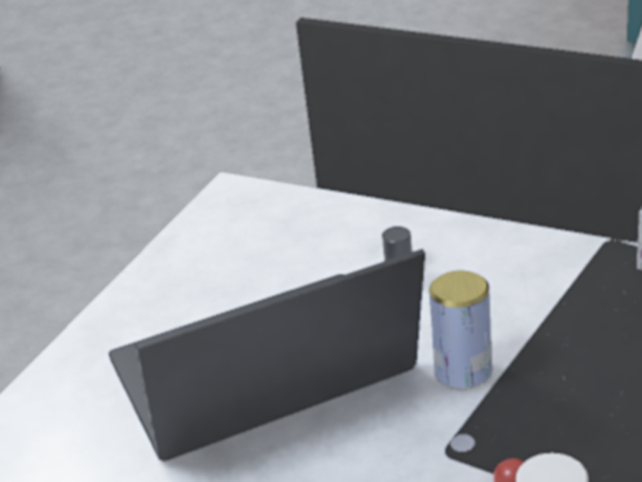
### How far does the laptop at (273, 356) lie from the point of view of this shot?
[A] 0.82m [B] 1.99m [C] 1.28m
C

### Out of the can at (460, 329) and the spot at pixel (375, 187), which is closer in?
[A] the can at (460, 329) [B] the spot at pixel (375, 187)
A

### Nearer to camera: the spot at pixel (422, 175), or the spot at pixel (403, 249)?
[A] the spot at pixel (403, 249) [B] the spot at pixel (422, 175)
A

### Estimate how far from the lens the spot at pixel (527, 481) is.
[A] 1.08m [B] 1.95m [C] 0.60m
A

